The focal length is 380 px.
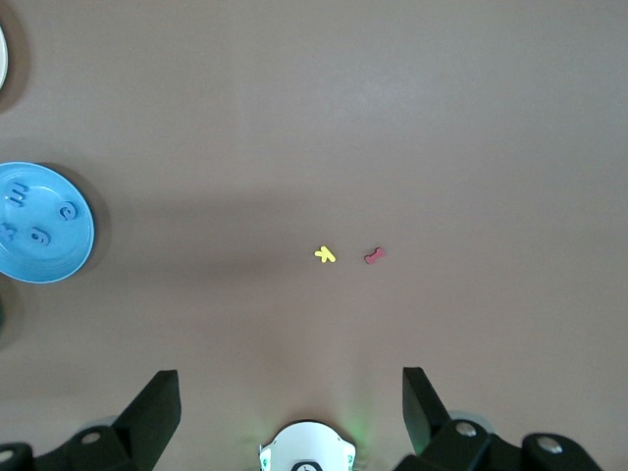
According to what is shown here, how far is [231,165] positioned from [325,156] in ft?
0.500

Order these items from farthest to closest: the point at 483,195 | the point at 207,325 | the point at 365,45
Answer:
the point at 207,325 > the point at 483,195 > the point at 365,45

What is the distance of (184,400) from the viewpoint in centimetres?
72.3

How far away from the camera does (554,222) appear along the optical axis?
25.72 inches

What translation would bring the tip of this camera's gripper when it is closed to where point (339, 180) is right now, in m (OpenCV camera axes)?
(0.048, -0.153, 0.460)

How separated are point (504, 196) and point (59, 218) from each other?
2.433 feet

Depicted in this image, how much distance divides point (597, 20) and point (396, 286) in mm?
514

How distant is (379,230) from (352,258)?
6.7cm

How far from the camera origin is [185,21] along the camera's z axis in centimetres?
55.6

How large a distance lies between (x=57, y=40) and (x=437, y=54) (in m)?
0.570

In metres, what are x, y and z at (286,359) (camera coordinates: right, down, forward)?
(-0.056, 0.228, 0.706)

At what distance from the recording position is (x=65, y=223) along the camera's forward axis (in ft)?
2.031

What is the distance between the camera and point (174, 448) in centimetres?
75.2

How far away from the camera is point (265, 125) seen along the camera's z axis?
59.8 centimetres

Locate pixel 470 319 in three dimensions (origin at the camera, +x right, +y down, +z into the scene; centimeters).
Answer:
(28.4, 15.2, 69.7)

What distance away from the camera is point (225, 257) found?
652 millimetres

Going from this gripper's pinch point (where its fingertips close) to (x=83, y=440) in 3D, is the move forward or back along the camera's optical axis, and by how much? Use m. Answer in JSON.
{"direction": "back", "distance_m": 0.063}

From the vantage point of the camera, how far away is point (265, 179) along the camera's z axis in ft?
2.033

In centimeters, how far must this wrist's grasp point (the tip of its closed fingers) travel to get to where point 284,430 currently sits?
64.7

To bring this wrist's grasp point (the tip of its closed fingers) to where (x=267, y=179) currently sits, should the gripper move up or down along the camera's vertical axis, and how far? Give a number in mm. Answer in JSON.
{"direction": "up", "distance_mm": 154}

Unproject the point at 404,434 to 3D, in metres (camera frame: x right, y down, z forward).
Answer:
(0.178, 0.397, 0.759)

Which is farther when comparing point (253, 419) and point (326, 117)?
point (253, 419)

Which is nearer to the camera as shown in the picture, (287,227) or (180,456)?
(287,227)

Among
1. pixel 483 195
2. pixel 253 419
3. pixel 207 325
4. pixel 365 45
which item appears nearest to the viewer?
pixel 365 45

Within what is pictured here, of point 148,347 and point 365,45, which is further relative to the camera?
point 148,347

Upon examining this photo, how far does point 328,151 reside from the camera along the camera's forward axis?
24.09 inches

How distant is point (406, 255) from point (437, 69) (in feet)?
0.997
